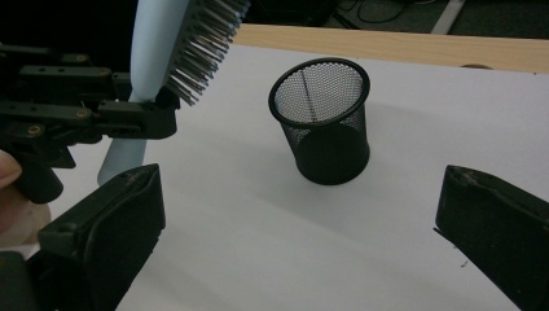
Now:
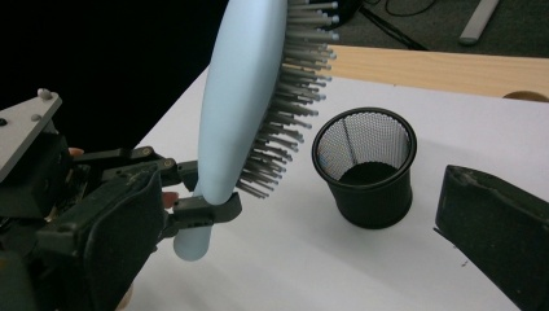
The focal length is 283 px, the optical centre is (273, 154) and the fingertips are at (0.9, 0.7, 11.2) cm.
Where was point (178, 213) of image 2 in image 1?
[103, 115]
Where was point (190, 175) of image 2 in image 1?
[126, 85]
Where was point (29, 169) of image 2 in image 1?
out of view
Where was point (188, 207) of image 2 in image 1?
[114, 109]
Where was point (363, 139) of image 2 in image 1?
[322, 94]
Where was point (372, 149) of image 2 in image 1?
[330, 104]
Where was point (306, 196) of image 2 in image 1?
[261, 152]
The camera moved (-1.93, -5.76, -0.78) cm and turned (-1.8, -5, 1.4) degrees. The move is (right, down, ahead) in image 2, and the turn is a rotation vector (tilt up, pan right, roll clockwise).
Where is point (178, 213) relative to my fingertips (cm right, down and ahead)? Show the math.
In image 1: (103, 115)
Lens distortion: small
With the camera's turn undone = (103, 115) rotated by (1.8, 5, -1.4) degrees = (133, 112)
Disparity in y = 112 - 213 = -101 px
Pixels from centre = 112 - 154 = -42 px
Depth = (focal length * move down - pixels from centre * move ahead) / disparity = (283 * (-5.76) - (-42) * (-0.78)) / (-101) = (-1630.08 - 32.76) / (-101) = -1662.84 / (-101) = 16.5 cm
Right of the camera = (x - centre x) * depth / focal length = (178 - 273) * 16.5 / 283 = -5.5 cm
Down from the camera = (y - centre y) * depth / focal length = (213 - 154) * 16.5 / 283 = 3.4 cm
Offset = (right, down, depth) - fingertips = (-5.5, 3.4, 16.5) - (0.9, 0.7, 11.2) = (-6.4, 2.7, 5.3) cm
Between the fingers? no
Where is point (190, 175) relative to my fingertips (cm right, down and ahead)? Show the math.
In image 1: (126, 85)
Lens distortion: small
With the camera's turn undone = (126, 85) rotated by (1.8, 5, -1.4) degrees = (153, 82)
Disparity in y = 82 - 175 = -93 px
Pixels from centre = 82 - 154 = -72 px
Depth = (focal length * move down - pixels from centre * move ahead) / disparity = (283 * (-5.76) - (-72) * (-0.78)) / (-93) = (-1630.08 - 56.16) / (-93) = -1686.24 / (-93) = 18.1 cm
Right of the camera = (x - centre x) * depth / focal length = (190 - 273) * 18.1 / 283 = -5.3 cm
Down from the camera = (y - centre y) * depth / focal length = (175 - 154) * 18.1 / 283 = 1.3 cm
Offset = (right, down, depth) - fingertips = (-5.3, 1.3, 18.1) - (0.9, 0.7, 11.2) = (-6.2, 0.6, 6.9) cm
Between the fingers? no
